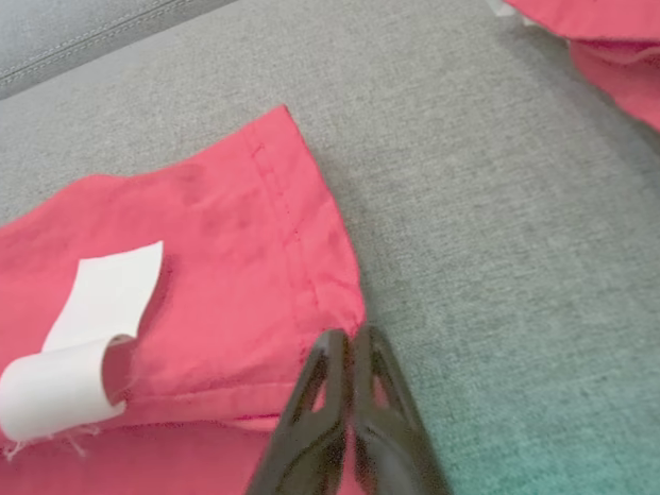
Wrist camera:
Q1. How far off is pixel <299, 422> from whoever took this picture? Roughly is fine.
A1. 3 inches or so.

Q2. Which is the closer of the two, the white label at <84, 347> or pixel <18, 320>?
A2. The white label at <84, 347>, it seems.

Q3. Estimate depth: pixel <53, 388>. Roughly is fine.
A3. About 4 inches from the camera.

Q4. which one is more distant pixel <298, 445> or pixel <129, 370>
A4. That would be pixel <129, 370>.

